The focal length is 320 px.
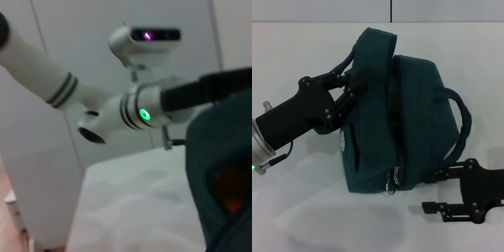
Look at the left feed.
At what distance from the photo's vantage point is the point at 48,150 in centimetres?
164.8

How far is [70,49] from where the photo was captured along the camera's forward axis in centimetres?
143.9

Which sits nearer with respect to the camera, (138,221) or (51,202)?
(138,221)

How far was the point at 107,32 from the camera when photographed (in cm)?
141.1

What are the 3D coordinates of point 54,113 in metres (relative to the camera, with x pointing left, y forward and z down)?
(0.349, 1.579, -0.063)

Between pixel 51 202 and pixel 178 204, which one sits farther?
pixel 51 202

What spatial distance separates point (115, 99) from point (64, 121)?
3.904 ft

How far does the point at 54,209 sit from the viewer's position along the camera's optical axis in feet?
5.713

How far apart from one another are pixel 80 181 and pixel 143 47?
137.1 centimetres

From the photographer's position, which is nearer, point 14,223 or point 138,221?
point 138,221

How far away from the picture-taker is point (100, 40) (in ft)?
4.666

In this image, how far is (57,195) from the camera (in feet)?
5.633

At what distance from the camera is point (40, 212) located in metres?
1.751

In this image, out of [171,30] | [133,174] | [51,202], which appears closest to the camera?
[171,30]

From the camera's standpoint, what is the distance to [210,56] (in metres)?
1.426

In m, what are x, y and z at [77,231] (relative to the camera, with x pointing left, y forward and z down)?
(0.071, 0.475, 0.156)

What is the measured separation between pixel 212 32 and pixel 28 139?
1023mm

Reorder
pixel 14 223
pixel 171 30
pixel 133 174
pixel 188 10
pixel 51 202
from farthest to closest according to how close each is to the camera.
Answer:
pixel 14 223 → pixel 51 202 → pixel 188 10 → pixel 133 174 → pixel 171 30

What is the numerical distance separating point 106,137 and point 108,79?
102.4 centimetres

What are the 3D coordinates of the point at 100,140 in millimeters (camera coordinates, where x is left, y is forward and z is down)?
(39, 487, 22)

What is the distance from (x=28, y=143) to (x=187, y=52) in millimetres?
906

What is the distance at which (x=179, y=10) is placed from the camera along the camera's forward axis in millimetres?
1372

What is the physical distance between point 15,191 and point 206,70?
1.166 meters
